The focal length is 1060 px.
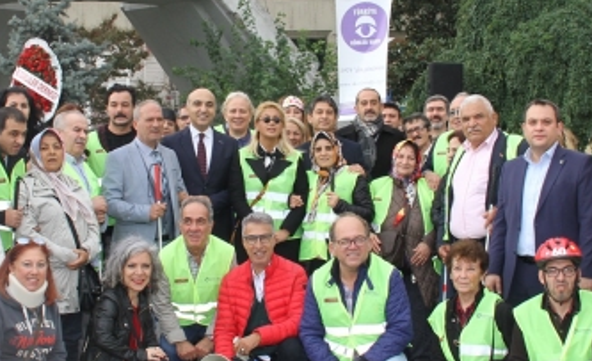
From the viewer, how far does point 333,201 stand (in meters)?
7.08

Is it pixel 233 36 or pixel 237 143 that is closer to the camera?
pixel 237 143

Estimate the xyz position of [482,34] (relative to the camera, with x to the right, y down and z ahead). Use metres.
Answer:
(2.37, -1.86, 13.54)

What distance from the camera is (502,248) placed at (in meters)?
6.06

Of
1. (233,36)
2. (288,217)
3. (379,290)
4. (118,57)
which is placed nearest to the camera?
(379,290)

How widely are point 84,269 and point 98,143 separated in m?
1.39

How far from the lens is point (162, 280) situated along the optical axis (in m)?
6.10

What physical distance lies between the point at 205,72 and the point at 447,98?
473 cm

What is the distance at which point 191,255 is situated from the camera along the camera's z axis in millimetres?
6428

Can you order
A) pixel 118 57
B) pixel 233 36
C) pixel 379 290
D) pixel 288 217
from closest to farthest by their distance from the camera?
pixel 379 290
pixel 288 217
pixel 233 36
pixel 118 57

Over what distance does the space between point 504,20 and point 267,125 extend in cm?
683

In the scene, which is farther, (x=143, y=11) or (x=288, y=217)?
(x=143, y=11)

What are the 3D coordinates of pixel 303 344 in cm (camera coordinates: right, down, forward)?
(4, 91, 594)

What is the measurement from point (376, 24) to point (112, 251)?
5.49 metres

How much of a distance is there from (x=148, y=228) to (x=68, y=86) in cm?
544

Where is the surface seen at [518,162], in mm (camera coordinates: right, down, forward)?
(1241, -100, 5972)

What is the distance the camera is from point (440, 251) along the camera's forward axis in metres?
6.45

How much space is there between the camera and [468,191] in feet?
21.7

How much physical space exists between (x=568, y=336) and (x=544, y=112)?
1.24 metres

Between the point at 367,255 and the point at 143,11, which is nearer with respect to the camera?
the point at 367,255

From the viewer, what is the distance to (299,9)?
66.6 feet

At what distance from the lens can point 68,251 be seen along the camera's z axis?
20.2ft

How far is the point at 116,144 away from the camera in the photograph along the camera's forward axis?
779 cm
